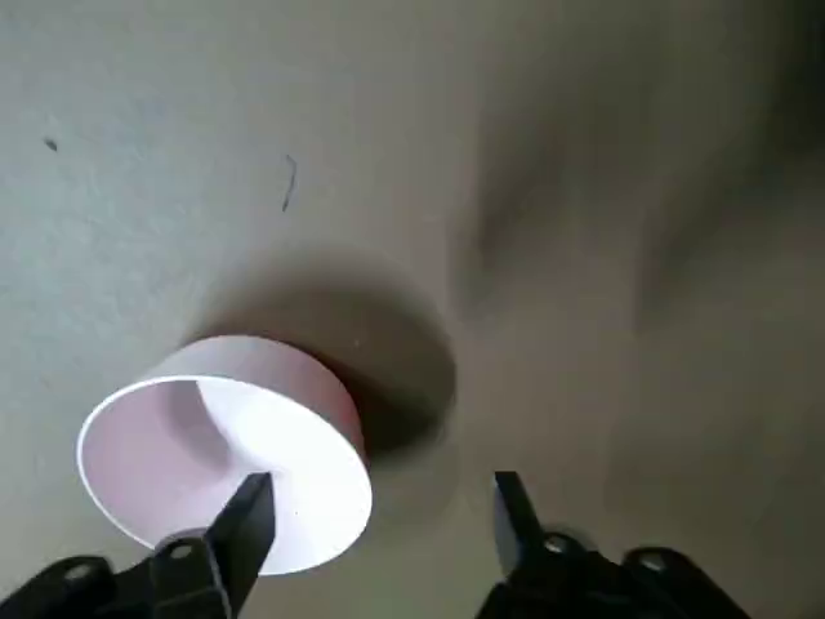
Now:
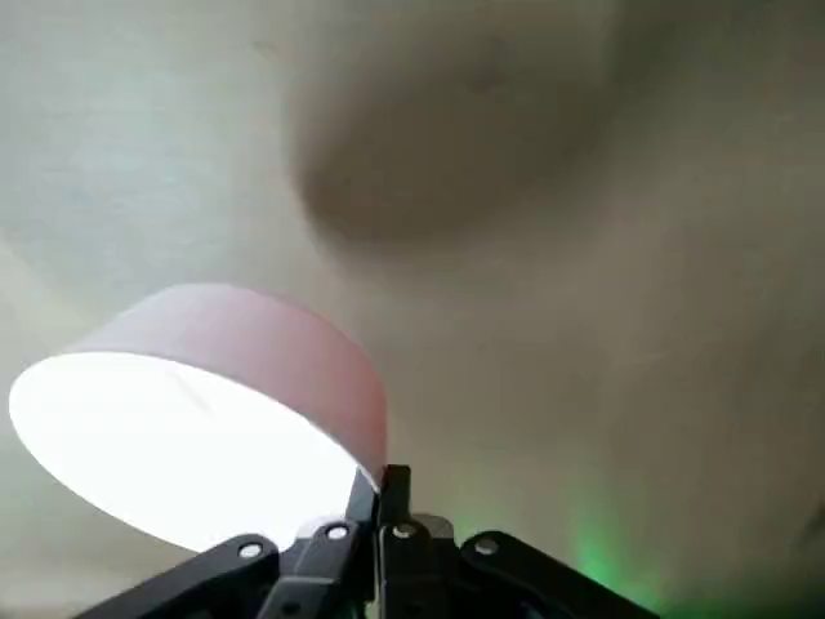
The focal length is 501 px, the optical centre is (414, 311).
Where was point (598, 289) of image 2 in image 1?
[471, 408]
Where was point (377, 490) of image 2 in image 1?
on the gripper
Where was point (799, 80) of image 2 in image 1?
[634, 223]
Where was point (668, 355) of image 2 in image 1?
[554, 480]
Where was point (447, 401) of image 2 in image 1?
hidden
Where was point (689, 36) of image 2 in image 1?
[522, 176]
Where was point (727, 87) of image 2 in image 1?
[567, 223]
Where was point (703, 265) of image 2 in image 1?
[574, 390]
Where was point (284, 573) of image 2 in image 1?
on the gripper
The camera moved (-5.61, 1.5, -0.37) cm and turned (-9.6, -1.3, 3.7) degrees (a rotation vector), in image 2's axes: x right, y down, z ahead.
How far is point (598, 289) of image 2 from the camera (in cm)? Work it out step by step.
Match in image 1: (471, 408)
Lens distortion: small
With the camera's turn undone = (471, 408) rotated by (9.6, 1.3, -3.7) degrees = (485, 319)
Parallax in x = 485 - 598 = -113 px
Pixels from centre = 485 - 414 = 71 px
Depth = (focal length · move right - pixels from centre · move ahead) / parallax = (501 · (-5.61) - 71 · (-0.37)) / (-113) = (-2810.61 - (-26.27)) / (-113) = -2784.34 / (-113) = 24.6 cm
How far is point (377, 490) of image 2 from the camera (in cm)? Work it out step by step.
Match in image 1: it moves with the camera, so can't triangulate
Depth ≈ 13.0 cm
